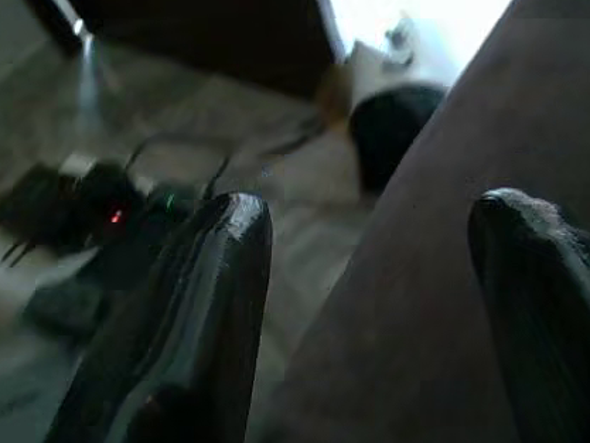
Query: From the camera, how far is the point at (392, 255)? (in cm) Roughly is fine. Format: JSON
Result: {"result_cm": 23}
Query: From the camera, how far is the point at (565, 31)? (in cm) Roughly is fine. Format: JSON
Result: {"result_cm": 31}
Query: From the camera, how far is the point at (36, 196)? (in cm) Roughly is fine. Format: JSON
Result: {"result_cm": 69}
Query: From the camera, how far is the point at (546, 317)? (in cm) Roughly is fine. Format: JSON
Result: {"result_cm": 7}
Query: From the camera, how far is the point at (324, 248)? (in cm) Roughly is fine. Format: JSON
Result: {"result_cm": 96}
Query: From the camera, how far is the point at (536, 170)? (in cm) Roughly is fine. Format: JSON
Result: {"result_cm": 24}
